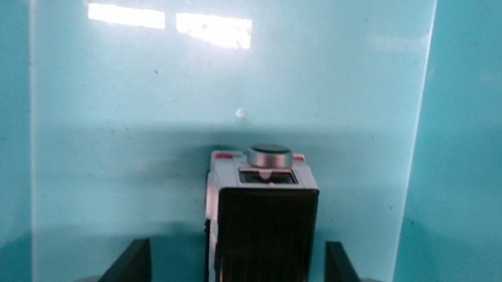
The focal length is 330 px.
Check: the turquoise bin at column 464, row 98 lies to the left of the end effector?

No

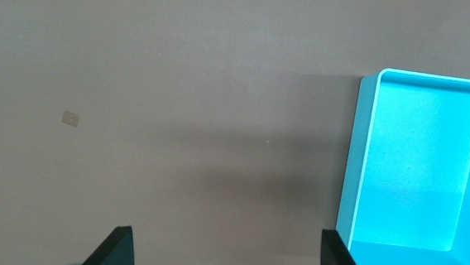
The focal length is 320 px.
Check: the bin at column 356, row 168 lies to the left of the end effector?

No

